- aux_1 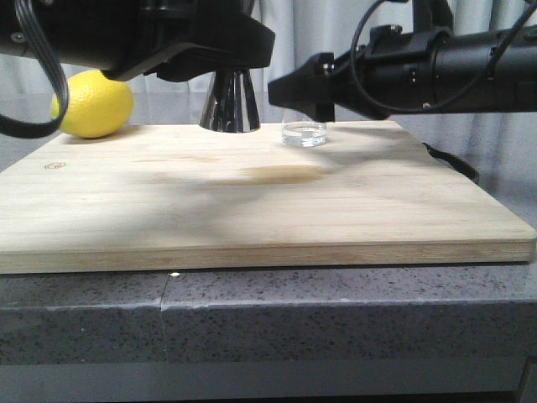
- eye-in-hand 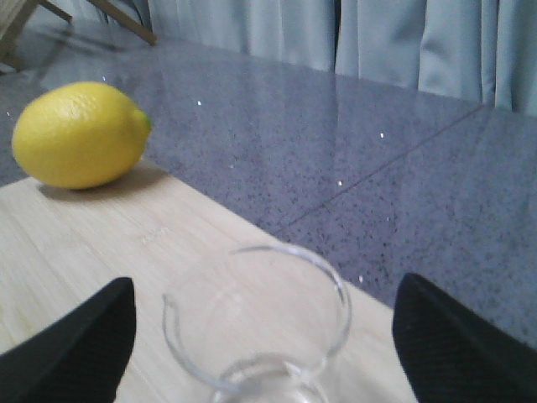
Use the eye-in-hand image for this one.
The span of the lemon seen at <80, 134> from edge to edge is 76 millimetres.
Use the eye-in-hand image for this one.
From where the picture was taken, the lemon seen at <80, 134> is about 243 millimetres away.
